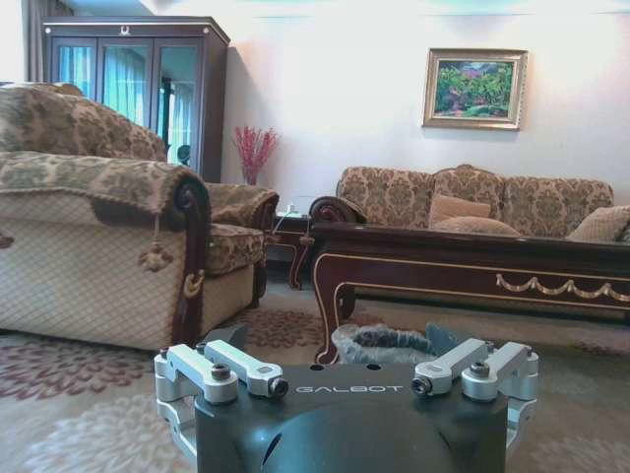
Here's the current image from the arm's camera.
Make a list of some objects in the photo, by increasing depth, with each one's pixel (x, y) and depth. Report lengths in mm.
dark wooden coffee table: [548, 272]; 1244 mm
patterned sofa: [103, 239]; 1326 mm
beige cushion: [232, 247]; 1554 mm
beige cushion: [472, 225]; 2459 mm
beige cushion: [604, 224]; 2481 mm
wooden side table: [290, 232]; 2709 mm
patterned sofa: [541, 207]; 2895 mm
beige cushion: [443, 207]; 2961 mm
gold framed painting: [476, 89]; 3246 mm
dark wooden glass cabinet: [166, 75]; 3273 mm
brown curtain: [32, 50]; 3374 mm
red flower bouquet: [254, 146]; 3421 mm

